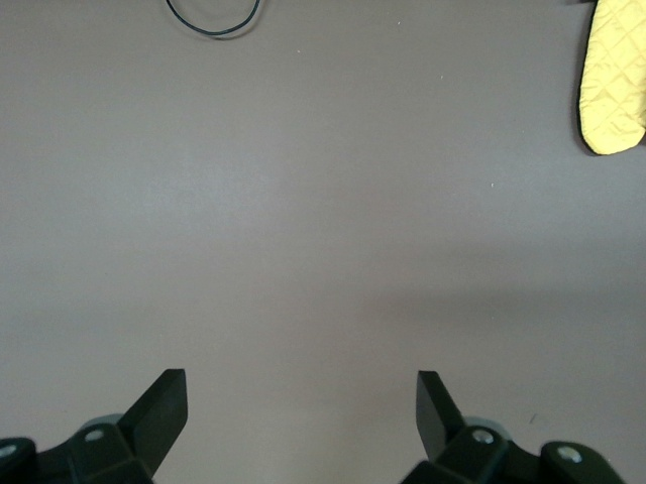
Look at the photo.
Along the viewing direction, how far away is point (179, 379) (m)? 0.145
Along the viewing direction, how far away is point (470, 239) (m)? 0.600
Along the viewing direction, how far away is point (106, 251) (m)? 0.615
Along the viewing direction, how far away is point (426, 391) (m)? 0.135
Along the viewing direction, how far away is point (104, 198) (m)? 0.610
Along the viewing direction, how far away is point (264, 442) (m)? 0.631
